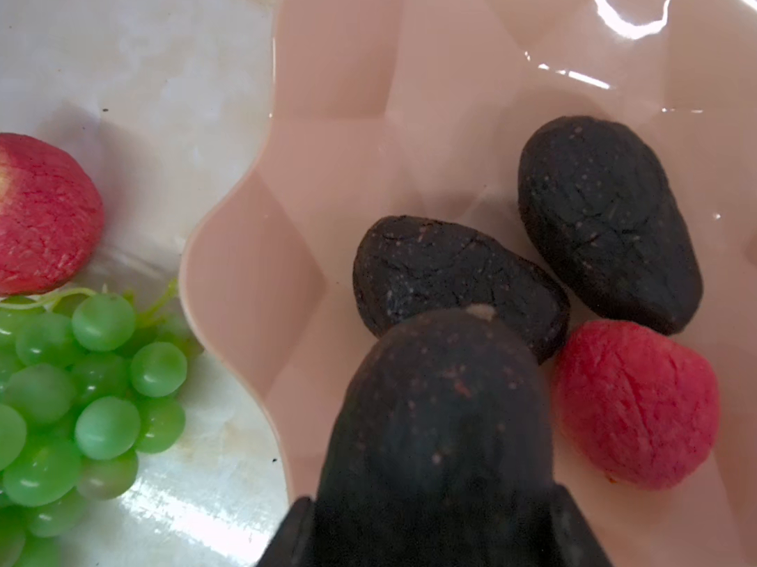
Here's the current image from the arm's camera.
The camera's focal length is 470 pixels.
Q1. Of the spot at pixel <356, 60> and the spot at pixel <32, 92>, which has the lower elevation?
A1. It's the spot at pixel <32, 92>.

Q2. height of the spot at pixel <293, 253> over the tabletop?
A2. It's 4.1 centimetres up.

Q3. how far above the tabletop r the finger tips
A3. The tips are 11.3 centimetres up.

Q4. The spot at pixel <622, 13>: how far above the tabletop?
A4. It's 4.3 centimetres up.

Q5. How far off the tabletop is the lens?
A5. It's 21.2 centimetres up.

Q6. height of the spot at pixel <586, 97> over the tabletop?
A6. Its height is 2.1 centimetres.

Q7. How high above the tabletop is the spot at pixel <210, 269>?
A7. It's 6.6 centimetres up.

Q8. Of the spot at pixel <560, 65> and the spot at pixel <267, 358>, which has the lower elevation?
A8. The spot at pixel <560, 65> is lower.

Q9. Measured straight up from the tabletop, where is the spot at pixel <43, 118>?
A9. It's 0.0 centimetres up.

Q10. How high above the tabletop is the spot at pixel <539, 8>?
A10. Its height is 4.0 centimetres.

